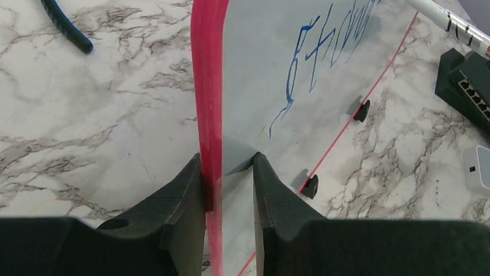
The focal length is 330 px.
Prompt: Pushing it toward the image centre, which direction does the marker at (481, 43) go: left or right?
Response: left

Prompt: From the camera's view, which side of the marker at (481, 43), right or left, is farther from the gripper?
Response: right

